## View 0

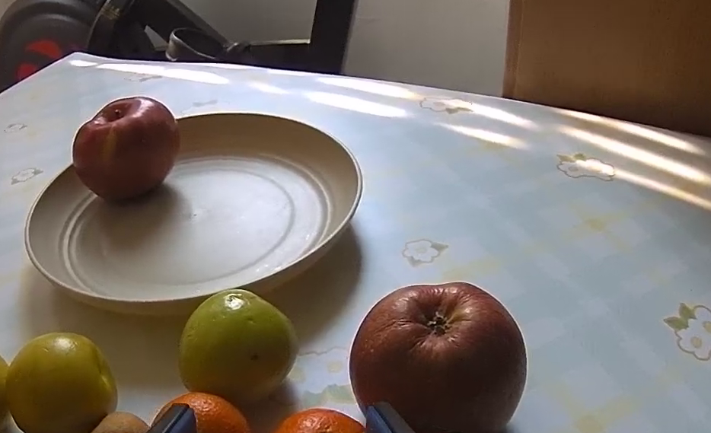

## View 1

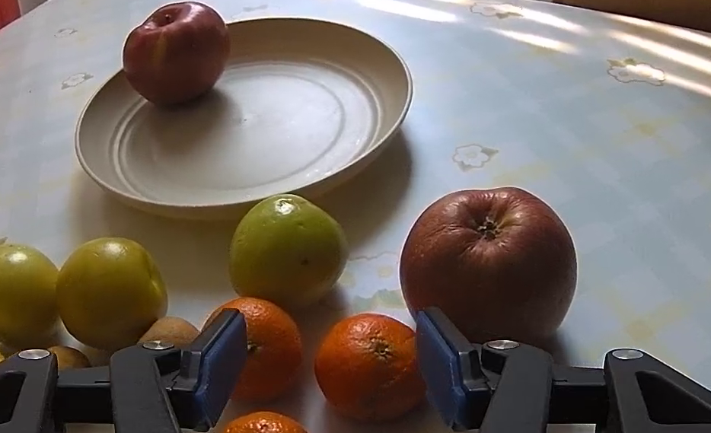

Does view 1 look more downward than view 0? Yes
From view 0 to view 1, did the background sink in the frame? No
